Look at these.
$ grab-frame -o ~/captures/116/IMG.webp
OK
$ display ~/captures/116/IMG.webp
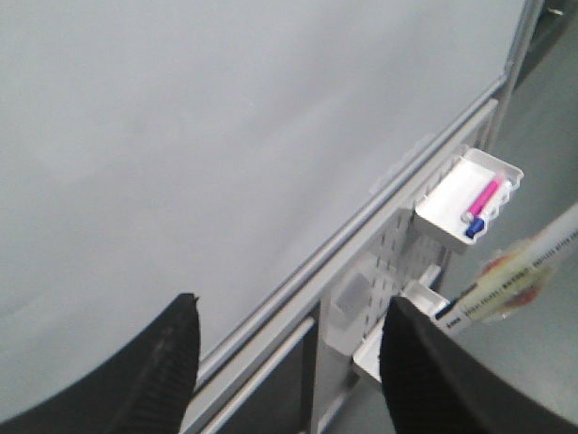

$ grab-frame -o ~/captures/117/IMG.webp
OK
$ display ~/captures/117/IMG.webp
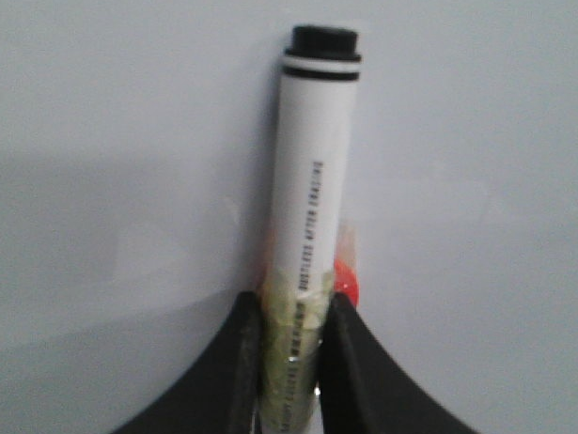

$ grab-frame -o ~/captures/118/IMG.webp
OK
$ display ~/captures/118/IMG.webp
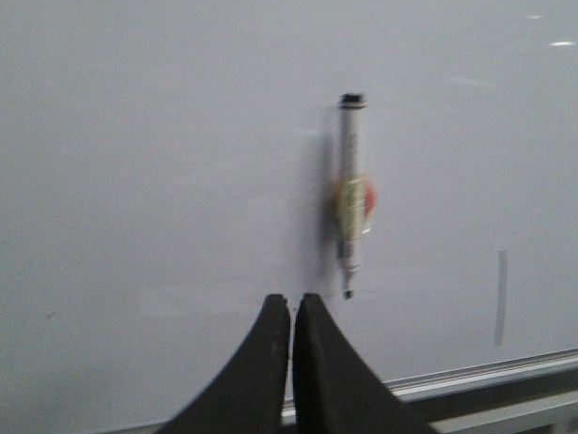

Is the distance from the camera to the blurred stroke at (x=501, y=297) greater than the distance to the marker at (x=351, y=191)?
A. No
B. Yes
B.

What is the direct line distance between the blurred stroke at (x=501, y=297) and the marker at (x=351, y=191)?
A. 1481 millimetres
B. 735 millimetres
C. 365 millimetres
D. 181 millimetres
D.

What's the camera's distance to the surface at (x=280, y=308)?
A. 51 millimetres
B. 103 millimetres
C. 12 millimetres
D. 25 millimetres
B.

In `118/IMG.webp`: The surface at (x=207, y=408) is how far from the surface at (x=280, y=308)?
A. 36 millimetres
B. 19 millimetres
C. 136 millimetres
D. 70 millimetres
A.

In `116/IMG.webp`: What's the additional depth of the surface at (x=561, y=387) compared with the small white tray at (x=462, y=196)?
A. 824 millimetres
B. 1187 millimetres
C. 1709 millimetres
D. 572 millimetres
D.

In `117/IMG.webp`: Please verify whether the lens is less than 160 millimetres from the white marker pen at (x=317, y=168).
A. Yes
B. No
A.

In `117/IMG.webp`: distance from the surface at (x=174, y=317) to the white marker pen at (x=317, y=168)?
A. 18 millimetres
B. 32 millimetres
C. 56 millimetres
C.

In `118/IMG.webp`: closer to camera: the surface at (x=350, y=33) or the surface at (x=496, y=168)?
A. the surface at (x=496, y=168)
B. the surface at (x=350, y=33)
B.

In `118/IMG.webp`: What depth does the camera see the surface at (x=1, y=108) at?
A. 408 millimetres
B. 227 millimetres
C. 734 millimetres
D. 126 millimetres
B.

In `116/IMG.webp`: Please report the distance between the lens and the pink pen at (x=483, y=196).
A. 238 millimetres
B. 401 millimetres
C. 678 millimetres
C.

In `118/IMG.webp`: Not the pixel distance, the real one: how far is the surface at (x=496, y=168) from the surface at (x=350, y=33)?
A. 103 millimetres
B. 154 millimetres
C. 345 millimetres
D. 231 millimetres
B.

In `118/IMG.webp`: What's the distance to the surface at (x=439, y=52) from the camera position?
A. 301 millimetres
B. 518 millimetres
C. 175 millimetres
A.

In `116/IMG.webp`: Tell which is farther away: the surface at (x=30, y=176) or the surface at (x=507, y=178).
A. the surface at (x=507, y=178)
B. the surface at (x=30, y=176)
A.

